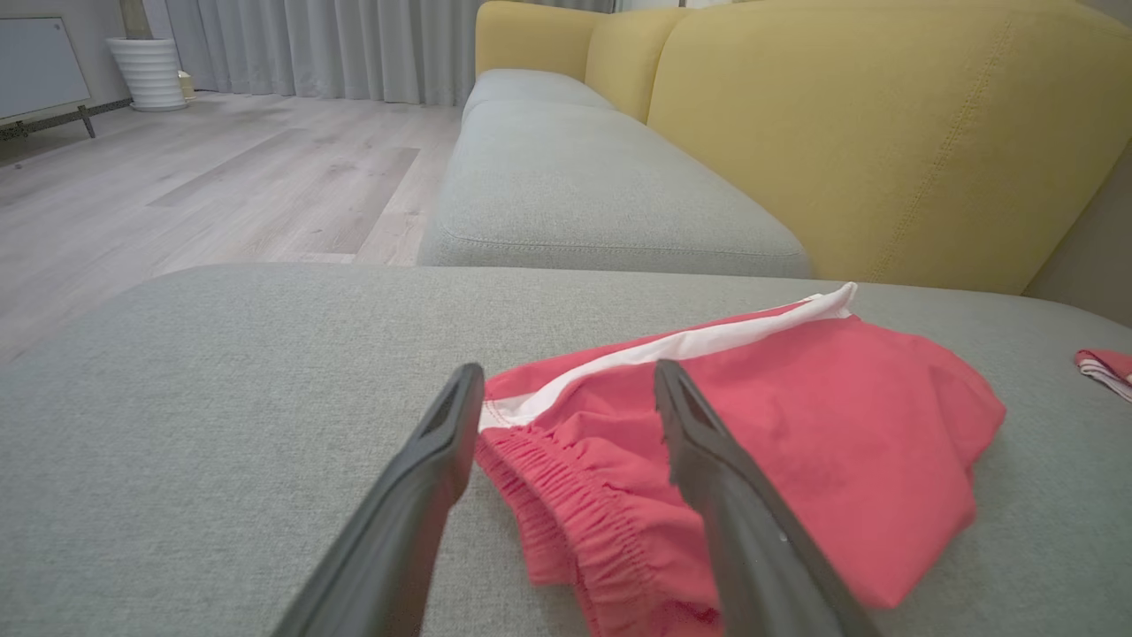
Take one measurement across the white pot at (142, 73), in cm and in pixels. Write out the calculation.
True size ~ 28.5 cm
Opposite edges: (124, 77), (178, 66)
Apparent size = sqrt((178 - 124)**2 + (77 - 66)**2) = 55 px
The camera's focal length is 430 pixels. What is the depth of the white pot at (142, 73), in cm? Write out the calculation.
Depth = focal length * true size / apparent size = 430 * 28.5 / 55 = 222.8 cm
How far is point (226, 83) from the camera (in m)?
3.004
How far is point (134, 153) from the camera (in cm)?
170.7
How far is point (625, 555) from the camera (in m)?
0.124
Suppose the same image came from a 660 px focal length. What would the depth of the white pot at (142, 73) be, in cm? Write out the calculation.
Depth = focal length * true size / apparent size = 660 * 28.5 / 55 = 342.0 cm
